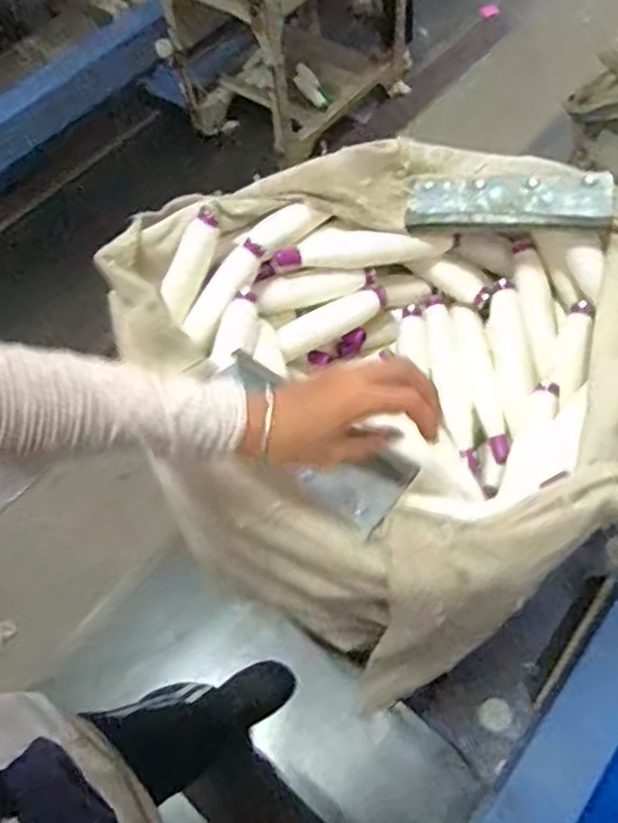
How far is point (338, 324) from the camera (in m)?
0.68
